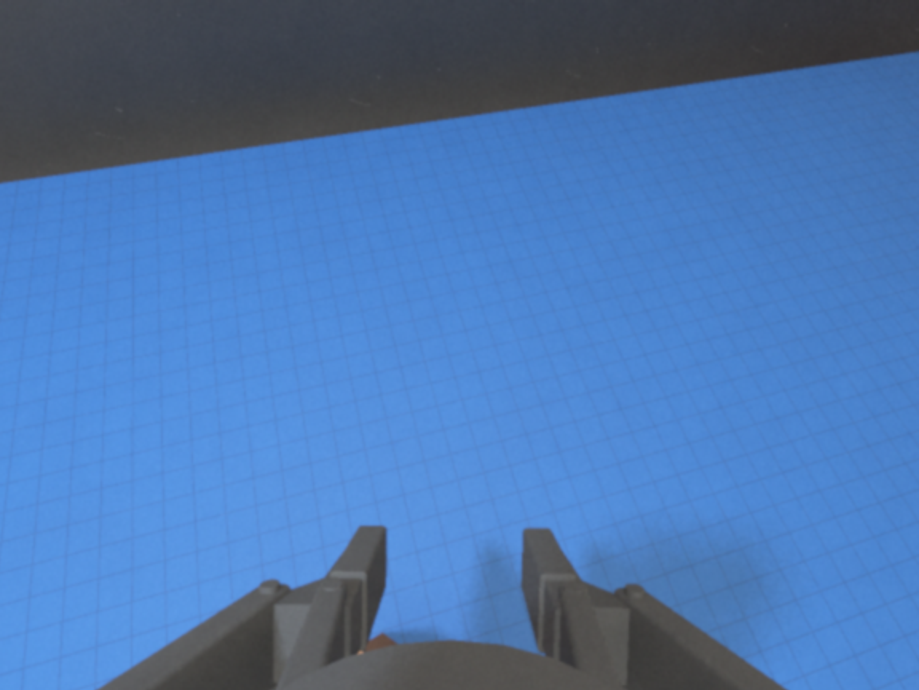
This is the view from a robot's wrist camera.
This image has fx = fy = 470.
* **alignment offset from the gripper's centerline to the surface at (883, 364):** 34.1 centimeters to the right and 6.3 centimeters up
* **L/R of the surface at (104, 216) w.r.t. gripper:** Left
* **the surface at (883, 364) along-axis offset from the fingertips:** 21.0 centimeters
